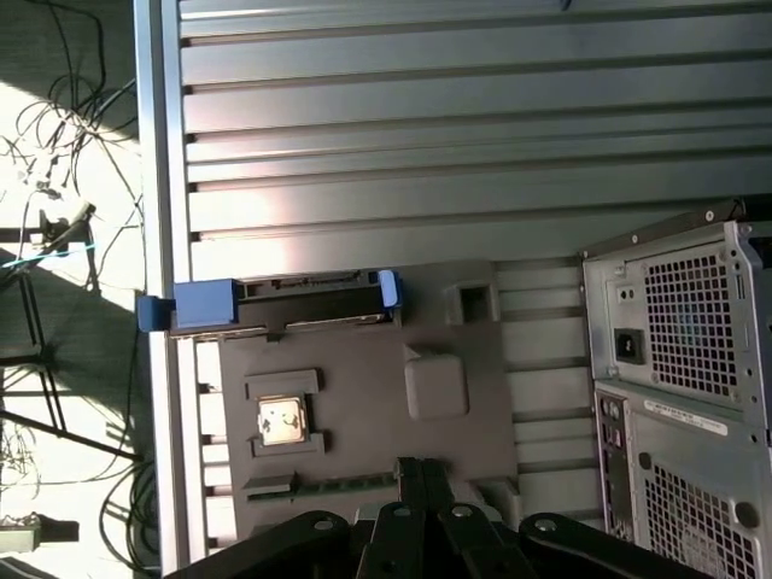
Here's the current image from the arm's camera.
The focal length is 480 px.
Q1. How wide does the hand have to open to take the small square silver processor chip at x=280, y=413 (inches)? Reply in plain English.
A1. Side to side, the width of the small square silver processor chip at x=280, y=413 is about 1.4in.

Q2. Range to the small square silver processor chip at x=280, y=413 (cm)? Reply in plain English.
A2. The depth of the small square silver processor chip at x=280, y=413 is 35.2cm.

